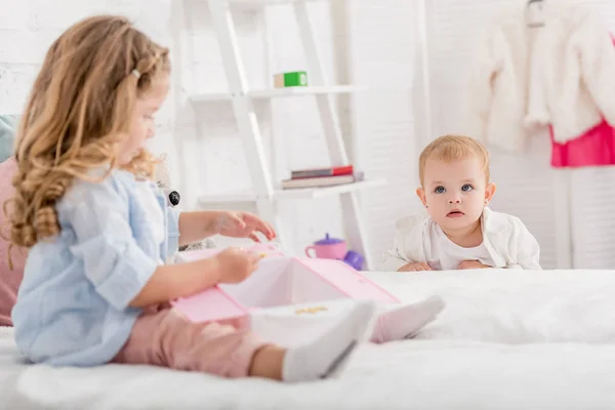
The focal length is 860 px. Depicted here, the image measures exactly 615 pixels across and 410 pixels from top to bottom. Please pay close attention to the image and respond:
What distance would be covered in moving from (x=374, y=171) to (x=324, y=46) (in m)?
0.59

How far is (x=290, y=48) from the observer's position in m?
3.39

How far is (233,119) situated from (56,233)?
180 cm

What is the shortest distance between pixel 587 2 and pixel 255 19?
149 cm

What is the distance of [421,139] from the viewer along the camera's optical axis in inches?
157

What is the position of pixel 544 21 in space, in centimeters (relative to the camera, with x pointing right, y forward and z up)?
(100, 362, 78)

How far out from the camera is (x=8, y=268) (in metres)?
1.65

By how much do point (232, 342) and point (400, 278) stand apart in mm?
791

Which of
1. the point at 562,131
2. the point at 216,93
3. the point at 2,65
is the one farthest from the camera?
the point at 562,131

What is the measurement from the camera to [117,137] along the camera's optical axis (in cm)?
131

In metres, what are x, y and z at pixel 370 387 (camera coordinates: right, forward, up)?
(0.08, 1.06, -0.23)

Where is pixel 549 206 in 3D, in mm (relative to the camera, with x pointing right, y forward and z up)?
(1069, 3785, -7)

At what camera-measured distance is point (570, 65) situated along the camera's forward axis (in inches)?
138

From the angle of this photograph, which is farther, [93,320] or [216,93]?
[216,93]

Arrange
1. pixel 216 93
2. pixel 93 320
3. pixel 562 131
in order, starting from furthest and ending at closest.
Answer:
pixel 562 131 > pixel 216 93 > pixel 93 320

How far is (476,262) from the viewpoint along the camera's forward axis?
218 centimetres

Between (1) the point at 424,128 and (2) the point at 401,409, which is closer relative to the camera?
(2) the point at 401,409

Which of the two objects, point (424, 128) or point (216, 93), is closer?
point (216, 93)

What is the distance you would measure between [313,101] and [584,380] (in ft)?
8.47

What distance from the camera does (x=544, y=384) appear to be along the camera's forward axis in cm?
102

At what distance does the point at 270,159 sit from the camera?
3.24m

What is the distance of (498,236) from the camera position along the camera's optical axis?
7.16ft

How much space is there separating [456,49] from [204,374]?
3064 mm
